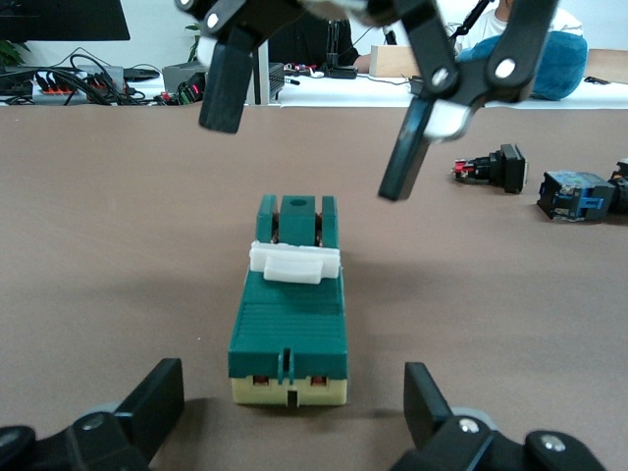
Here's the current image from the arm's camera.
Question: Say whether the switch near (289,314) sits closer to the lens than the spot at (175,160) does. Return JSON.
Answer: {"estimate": true}

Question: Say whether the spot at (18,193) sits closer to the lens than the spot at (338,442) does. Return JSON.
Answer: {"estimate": false}

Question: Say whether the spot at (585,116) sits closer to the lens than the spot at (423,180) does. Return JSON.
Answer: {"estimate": false}

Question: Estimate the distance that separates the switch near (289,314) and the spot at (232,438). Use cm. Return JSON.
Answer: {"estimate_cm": 4.9}

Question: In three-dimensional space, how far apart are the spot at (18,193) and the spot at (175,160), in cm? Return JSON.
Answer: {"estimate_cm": 14.5}

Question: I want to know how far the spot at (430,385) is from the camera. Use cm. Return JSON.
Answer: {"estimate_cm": 12.8}

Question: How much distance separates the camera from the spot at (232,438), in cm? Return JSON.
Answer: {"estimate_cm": 13.7}

